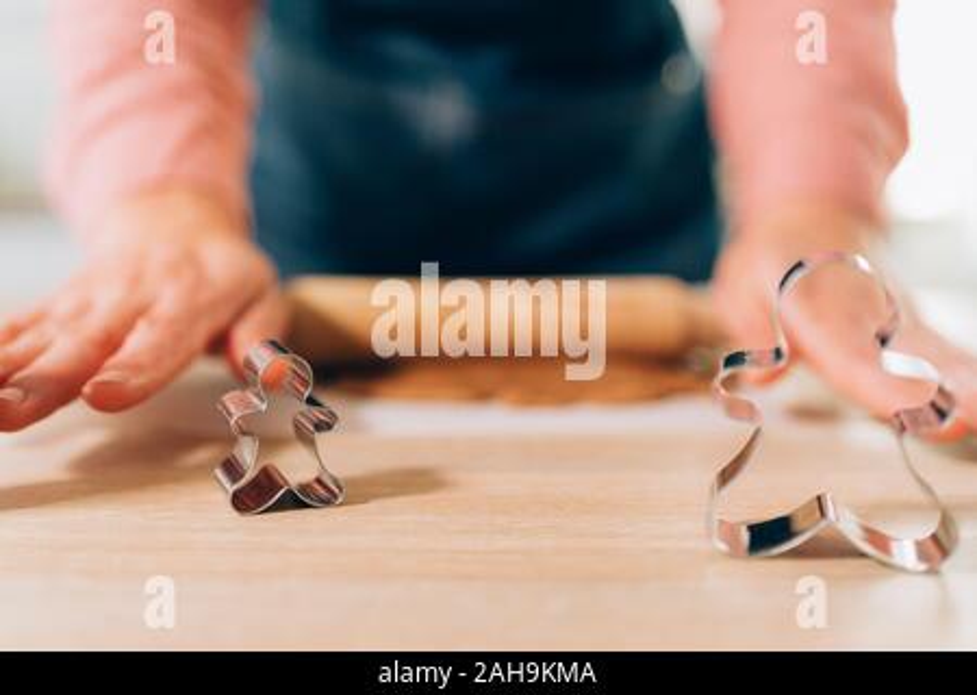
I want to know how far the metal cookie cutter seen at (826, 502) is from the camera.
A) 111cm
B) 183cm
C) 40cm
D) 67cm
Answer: D
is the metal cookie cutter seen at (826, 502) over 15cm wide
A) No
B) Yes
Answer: A
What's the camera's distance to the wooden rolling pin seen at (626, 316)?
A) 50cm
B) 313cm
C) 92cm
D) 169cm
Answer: C
